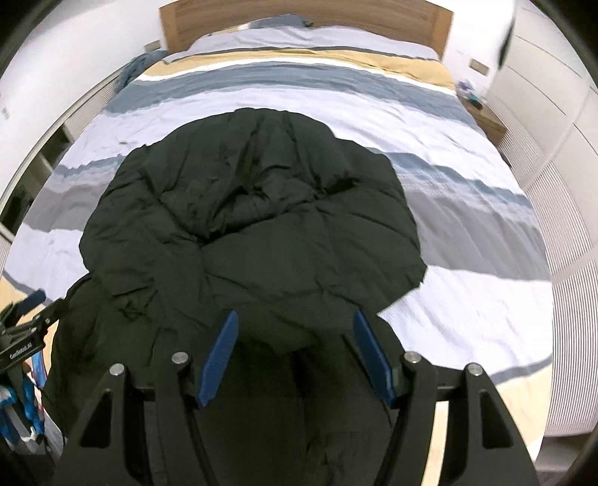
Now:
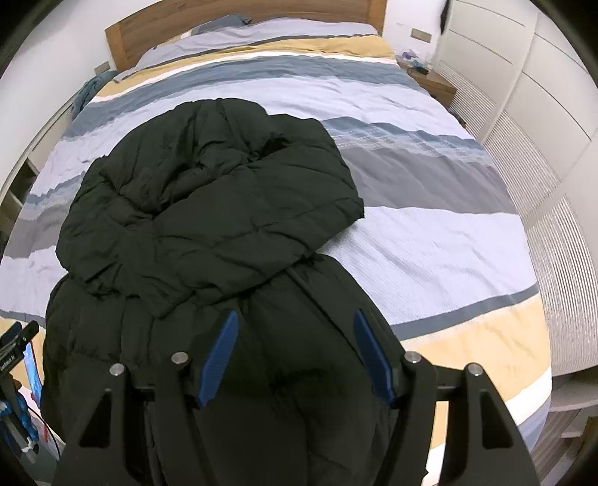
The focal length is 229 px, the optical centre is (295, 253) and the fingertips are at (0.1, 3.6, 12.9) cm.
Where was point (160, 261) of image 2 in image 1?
[206, 302]
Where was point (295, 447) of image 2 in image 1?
out of view
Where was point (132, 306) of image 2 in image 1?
[166, 339]
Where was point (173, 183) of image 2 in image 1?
[228, 210]
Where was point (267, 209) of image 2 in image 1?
[334, 267]
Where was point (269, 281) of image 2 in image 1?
[323, 345]
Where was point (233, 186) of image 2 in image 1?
[299, 231]
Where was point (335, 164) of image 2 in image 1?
[405, 219]
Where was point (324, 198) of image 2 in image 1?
[394, 264]
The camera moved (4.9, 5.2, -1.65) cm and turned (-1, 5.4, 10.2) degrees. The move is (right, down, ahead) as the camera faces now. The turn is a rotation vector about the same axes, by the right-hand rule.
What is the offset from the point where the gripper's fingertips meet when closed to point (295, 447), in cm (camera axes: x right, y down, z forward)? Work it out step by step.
Same point in image 1: out of view, so can't triangulate
Depth by eye ≈ 15.7 cm
Right of the camera ≈ 0.0 cm
Down from the camera ≈ 18.2 cm
Offset = (right, down, depth) − fingertips = (0.0, 18.2, 15.7) − (0.1, 3.6, 12.9) = (-0.1, 14.6, 2.8) cm
Would closing now pinch that exact spot? no
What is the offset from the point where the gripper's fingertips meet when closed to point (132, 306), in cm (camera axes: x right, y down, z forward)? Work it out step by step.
Same point in image 1: (166, 339)
Lens distortion: too large to triangulate
Depth by eye ≈ 20.7 cm
Right of the camera ≈ -18.6 cm
Down from the camera ≈ 6.0 cm
Offset = (right, down, depth) − fingertips = (-18.6, 6.0, 20.7) − (0.1, 3.6, 12.9) = (-18.7, 2.4, 7.8) cm
Would closing now pinch that exact spot? no
